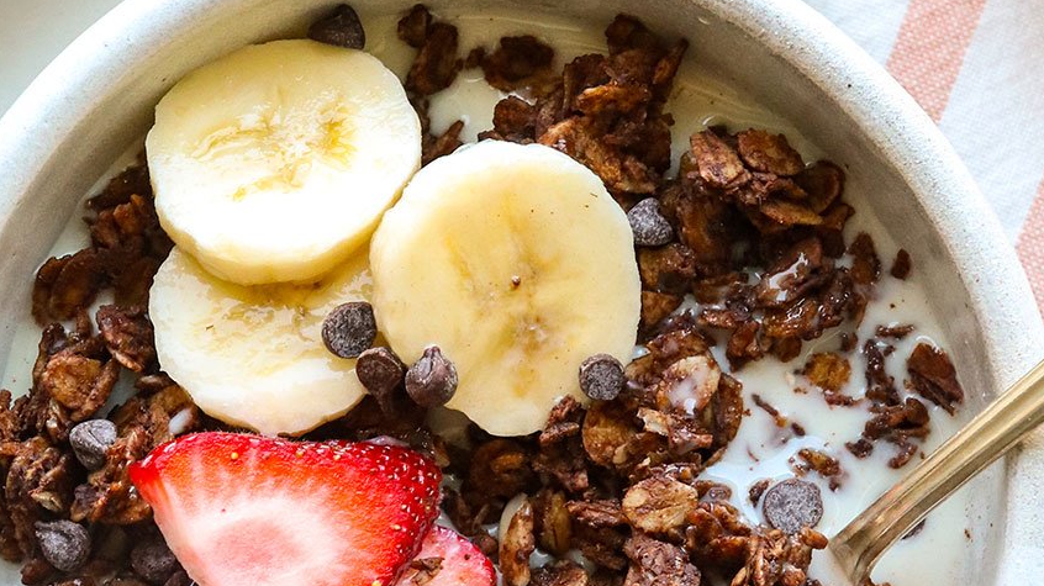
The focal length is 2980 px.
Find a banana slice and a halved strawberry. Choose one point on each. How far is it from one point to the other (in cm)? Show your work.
Banana slice: pixel (507, 276), depth: about 36.0 cm
Halved strawberry: pixel (285, 548), depth: about 35.1 cm
Difference across the image: about 4.2 cm
Depth difference = 36.0 - 35.1 = 0.9 cm
Distance = sqrt(difference across the image^2 + depth difference^2) = sqrt(4.2^2 + 0.9^2) = 4.3 cm
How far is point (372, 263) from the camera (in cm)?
36.1
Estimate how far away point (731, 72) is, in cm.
37.1
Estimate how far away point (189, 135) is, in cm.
36.5
